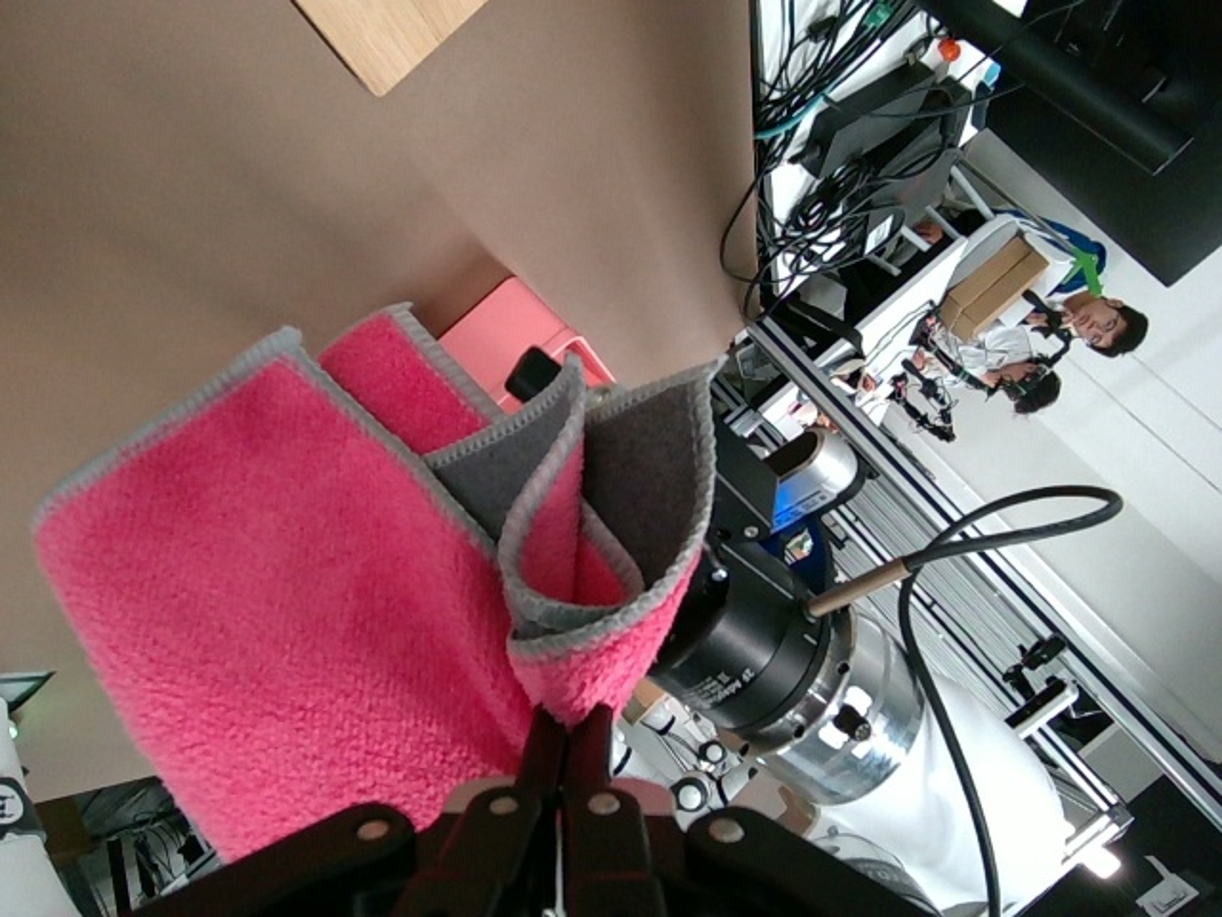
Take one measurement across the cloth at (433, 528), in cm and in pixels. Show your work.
Actual span ≈ 16.1 cm
Edges: (123, 717), (693, 371)
Apparent span = √((693 - 123)² + (717 - 371)²) = 667 px
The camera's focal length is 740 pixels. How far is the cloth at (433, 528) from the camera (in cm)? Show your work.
Distance = focal length × actual span / apparent span = 740 × 16.1 / 667 = 17.9 cm
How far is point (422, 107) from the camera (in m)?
0.539
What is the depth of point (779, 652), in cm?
27.5
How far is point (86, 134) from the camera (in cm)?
40.5
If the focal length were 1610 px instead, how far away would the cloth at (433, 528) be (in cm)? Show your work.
Distance = focal length × actual span / apparent span = 1610 × 16.1 / 667 = 38.9 cm
